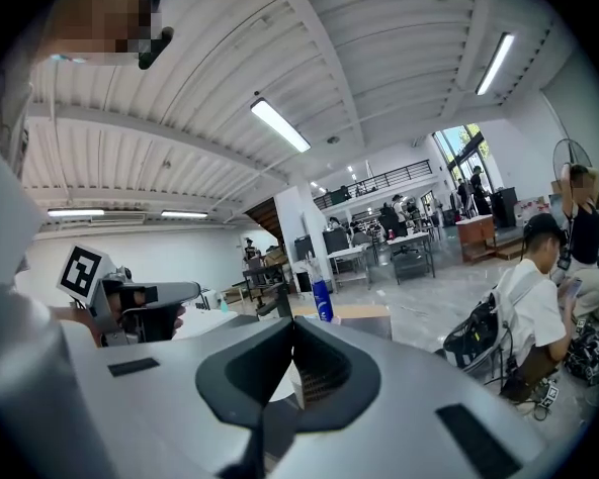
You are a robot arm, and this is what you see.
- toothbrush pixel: No toothbrush visible.
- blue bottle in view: Yes.
